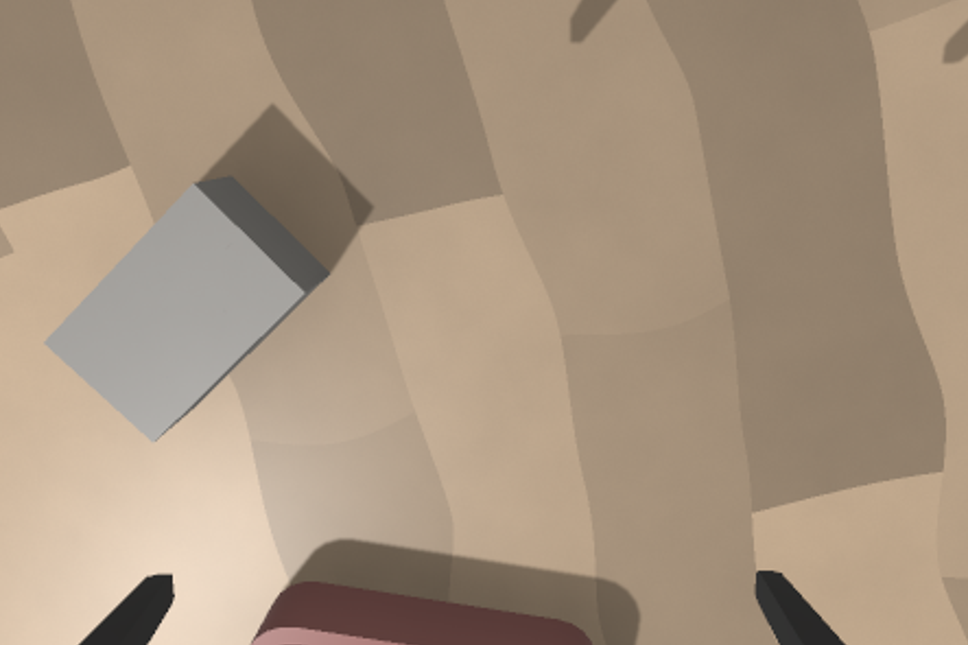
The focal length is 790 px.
**Question:** how far to the block at column 186, row 305 from the fingertips
I need it in cm. Just the number.
**Answer:** 13.7

**Question:** Teleop check — nudging the hand 20 cm forward, would it still be short of pixel column 66, row 578? (Y/N)
**Answer:** N

**Question:** How far is pixel column 66, row 578 displaced sideways from the gripper fingers? I need it in cm.
**Answer:** left 15.0

